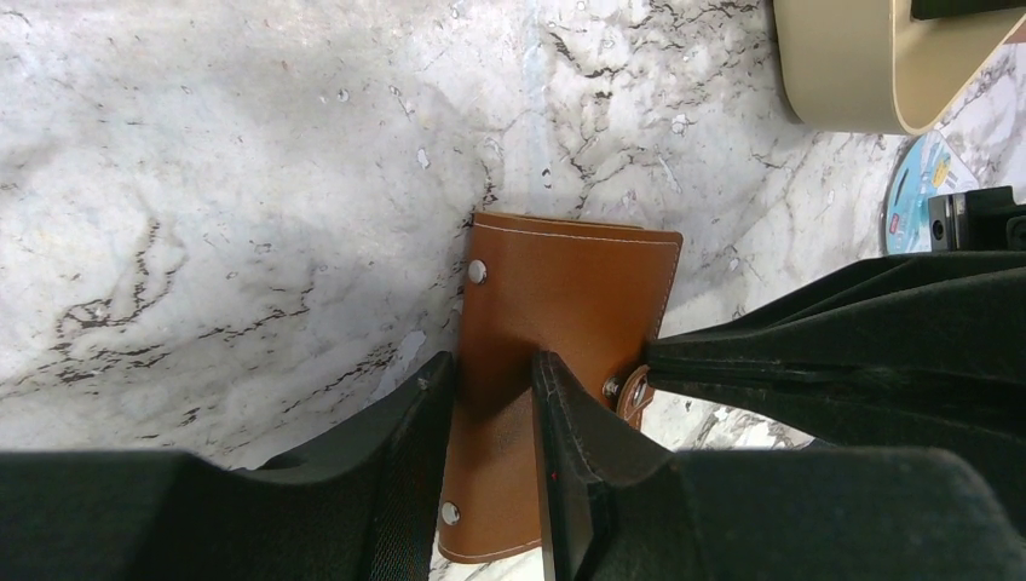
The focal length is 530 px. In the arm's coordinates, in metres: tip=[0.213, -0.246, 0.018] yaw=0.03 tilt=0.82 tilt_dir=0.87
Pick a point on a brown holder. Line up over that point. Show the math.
Brown holder: pixel (571, 279)
Where the gripper would land: (492, 362)
Error right in the picture ≈ 0.022 m
Error up in the picture ≈ 0.022 m
Picture right, in the arm's axes = (cos(yaw), sin(yaw)) = (cos(0.03), sin(0.03)) = (1.000, 0.030)
Picture up, in the arm's axes = (-sin(yaw), cos(yaw)) = (-0.030, 1.000)
Move = error right * picture right + error up * picture up = 0.022 * (1.000, 0.030) + 0.022 * (-0.030, 1.000) = (0.021, 0.023) m
Goal = tip + move = (0.213, -0.246) + (0.021, 0.023) = (0.234, -0.223) m
Length of the move = sqrt(0.021^2 + 0.023^2) = 0.031 m
Lined up to begin with (within 0.02 m)? 0.031 >= 0.02, so no
